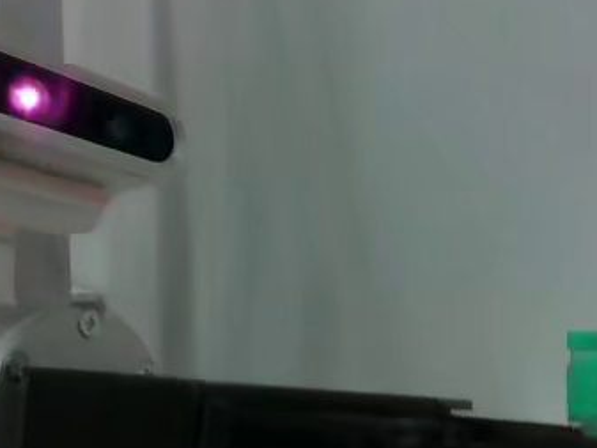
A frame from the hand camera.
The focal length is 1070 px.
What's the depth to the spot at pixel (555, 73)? ~77.3 cm
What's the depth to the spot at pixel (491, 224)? ~84.1 cm
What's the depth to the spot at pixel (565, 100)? ~76.2 cm
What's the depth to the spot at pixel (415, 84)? ~92.3 cm
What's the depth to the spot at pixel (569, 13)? ~76.0 cm
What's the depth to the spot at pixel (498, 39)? ~82.7 cm
